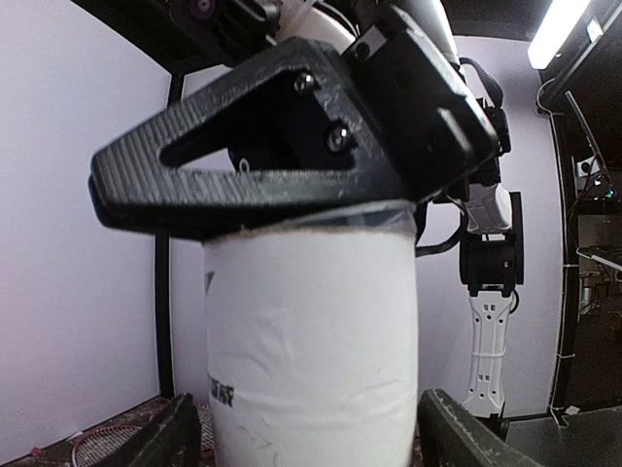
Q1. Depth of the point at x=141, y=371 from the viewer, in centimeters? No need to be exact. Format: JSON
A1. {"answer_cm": 76}

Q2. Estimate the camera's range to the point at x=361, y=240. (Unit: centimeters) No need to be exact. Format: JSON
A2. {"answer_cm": 7}

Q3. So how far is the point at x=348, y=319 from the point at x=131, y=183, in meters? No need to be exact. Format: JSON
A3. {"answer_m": 0.05}

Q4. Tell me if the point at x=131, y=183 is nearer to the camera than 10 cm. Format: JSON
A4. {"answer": true}

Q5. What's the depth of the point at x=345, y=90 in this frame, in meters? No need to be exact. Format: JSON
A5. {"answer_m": 0.09}

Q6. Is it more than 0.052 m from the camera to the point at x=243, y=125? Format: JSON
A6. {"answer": true}

